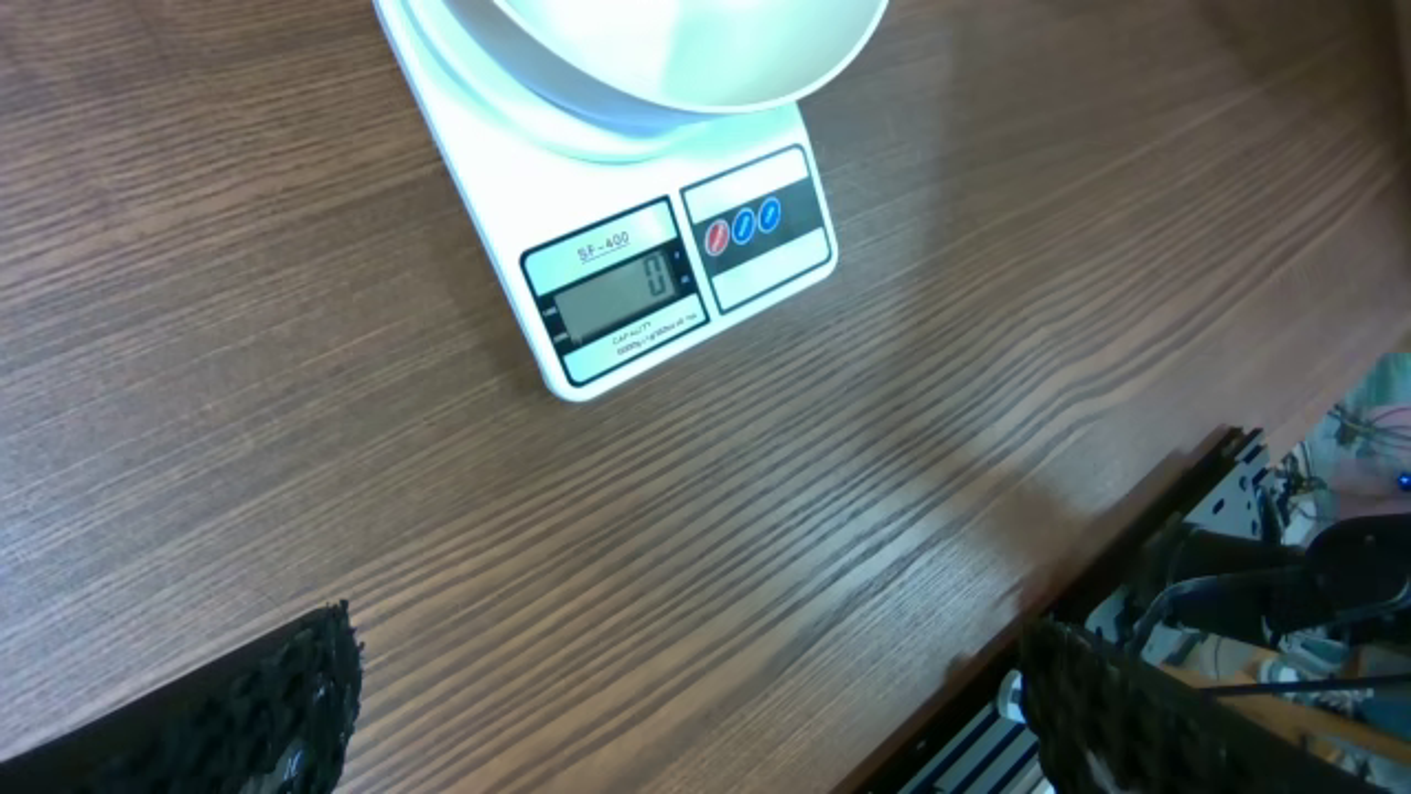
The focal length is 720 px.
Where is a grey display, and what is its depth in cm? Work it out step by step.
Location: (629, 287)
Edges: (564, 320), (670, 270)
Span in pixels = √((670 - 564)² + (320 - 270)²) = 117 px
Real span ≈ 4.8 cm
Depth = focal length · real span / span in pixels = 720 · 4.8 / 117 = 29.5 cm
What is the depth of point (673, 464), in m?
0.314
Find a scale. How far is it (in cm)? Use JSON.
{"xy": [653, 232], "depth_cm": 28.4}
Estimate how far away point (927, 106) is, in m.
0.379
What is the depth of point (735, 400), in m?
0.328
